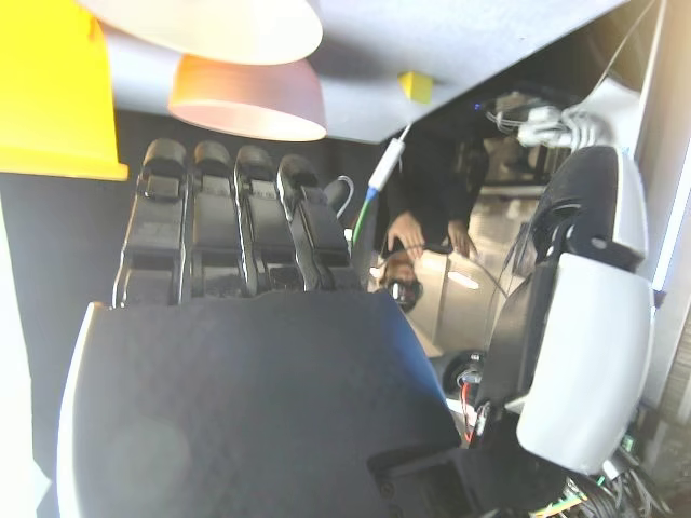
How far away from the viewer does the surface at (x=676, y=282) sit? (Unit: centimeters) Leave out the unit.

35.9

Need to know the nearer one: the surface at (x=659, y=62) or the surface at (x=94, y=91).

surface at (x=94, y=91)

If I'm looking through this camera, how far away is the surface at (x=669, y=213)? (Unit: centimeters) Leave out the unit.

37.4

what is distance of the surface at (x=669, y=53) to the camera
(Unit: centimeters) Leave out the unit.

38.4

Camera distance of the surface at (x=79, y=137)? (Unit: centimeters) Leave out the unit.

23.0

